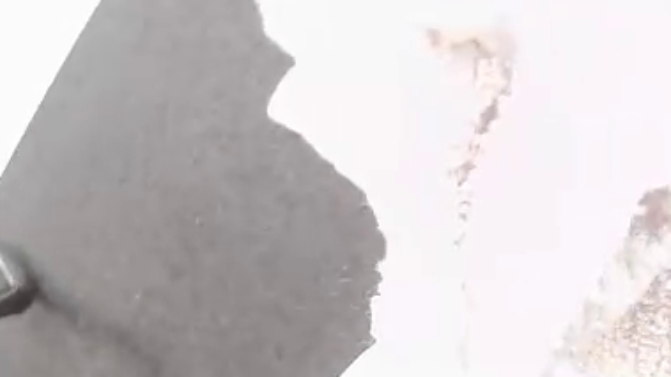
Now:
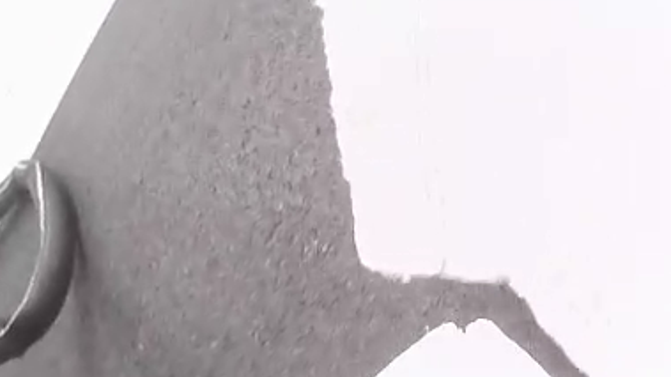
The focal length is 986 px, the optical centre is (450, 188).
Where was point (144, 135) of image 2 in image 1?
[70, 200]
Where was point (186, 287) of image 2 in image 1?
[115, 275]
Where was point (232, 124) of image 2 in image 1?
[139, 173]
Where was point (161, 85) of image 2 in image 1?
[81, 166]
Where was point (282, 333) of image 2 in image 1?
[185, 273]
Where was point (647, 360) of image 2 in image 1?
[380, 197]
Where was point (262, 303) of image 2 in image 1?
[171, 262]
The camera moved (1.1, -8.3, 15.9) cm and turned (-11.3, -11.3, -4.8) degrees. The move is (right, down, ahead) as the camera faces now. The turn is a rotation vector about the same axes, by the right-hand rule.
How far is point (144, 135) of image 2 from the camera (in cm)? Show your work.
In image 1: (70, 200)
Lens distortion: too large to triangulate
Depth by eye ≈ 32.9 cm
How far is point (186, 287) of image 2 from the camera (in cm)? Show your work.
In image 1: (115, 275)
Lens distortion: too large to triangulate
Depth by eye ≈ 27.3 cm
